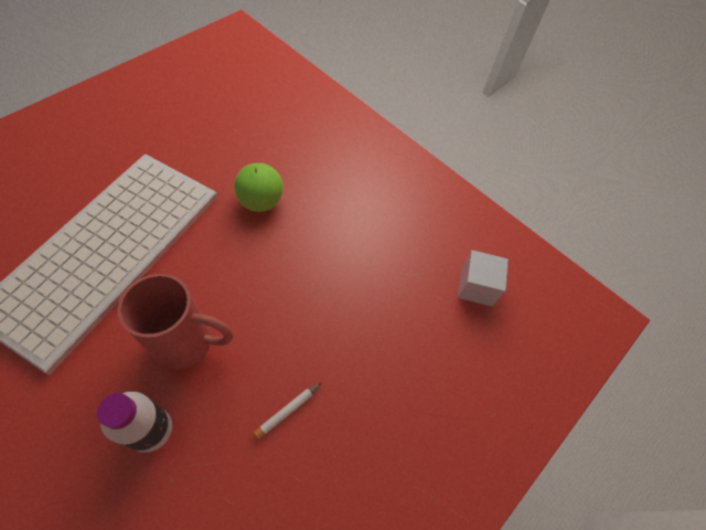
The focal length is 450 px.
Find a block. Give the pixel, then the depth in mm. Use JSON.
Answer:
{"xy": [482, 278], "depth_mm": 564}

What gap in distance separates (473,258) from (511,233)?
0.389 ft

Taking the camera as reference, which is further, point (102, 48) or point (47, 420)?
point (102, 48)

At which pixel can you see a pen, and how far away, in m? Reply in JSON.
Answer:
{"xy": [285, 412], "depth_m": 0.504}

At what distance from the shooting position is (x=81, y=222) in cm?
59.6

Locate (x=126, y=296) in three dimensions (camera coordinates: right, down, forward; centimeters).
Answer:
(-22.8, 3.2, 45.7)

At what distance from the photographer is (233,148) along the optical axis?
27.55 inches

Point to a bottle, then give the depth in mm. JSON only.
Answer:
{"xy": [134, 421], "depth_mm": 418}

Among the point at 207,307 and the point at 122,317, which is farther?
the point at 207,307

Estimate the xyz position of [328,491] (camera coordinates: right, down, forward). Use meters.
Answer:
(-0.026, 0.238, 0.477)

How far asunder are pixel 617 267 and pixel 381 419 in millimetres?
1264

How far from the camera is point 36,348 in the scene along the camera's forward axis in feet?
1.687

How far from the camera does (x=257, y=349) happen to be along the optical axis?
1.793ft

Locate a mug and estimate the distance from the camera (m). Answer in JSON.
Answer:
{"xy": [161, 311], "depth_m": 0.529}

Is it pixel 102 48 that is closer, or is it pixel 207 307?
pixel 207 307

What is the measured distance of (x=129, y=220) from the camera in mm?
603

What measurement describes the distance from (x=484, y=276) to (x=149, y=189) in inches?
18.40

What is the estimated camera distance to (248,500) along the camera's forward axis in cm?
46.8

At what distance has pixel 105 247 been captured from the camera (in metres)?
0.580

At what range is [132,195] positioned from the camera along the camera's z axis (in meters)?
0.622

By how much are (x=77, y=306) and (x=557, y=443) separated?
58.4 centimetres
